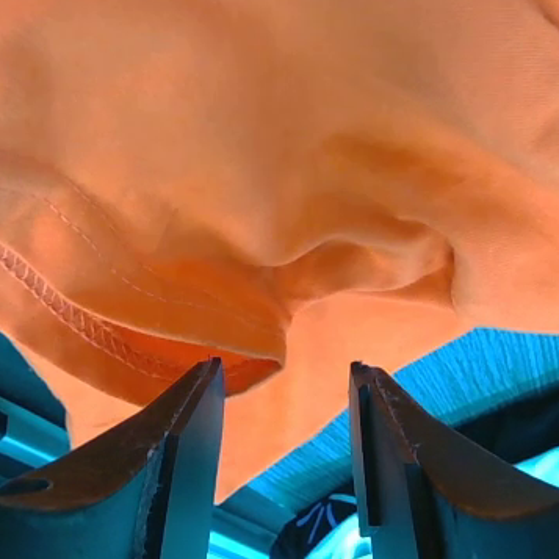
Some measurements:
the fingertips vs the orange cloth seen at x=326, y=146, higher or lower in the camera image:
Lower
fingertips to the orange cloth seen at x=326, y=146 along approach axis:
35 mm
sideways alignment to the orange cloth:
Right by 9 mm
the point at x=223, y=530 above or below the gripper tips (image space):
Below
